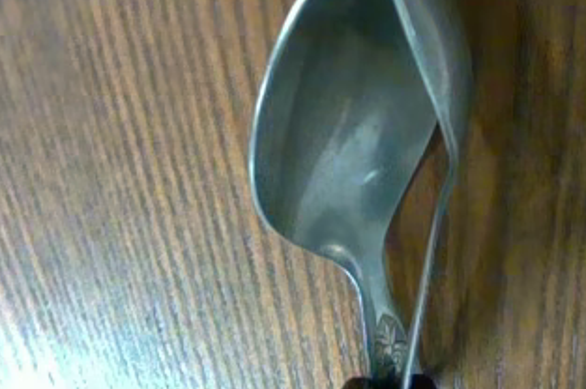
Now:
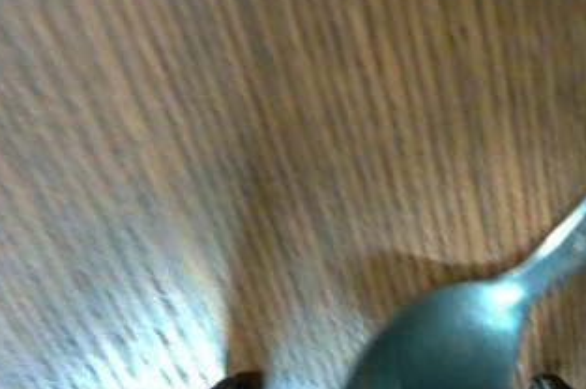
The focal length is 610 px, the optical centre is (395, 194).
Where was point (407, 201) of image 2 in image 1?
out of view
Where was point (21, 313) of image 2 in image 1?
out of view
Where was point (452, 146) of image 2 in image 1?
out of view
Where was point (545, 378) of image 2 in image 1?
on the gripper
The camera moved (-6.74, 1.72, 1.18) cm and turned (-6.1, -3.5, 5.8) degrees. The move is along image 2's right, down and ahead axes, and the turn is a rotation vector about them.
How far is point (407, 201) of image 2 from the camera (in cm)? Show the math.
Match in image 1: out of view, so can't triangulate
Depth ~ 8.5 cm
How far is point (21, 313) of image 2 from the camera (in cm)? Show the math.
Match in image 1: out of view, so can't triangulate
Depth ~ 8.8 cm
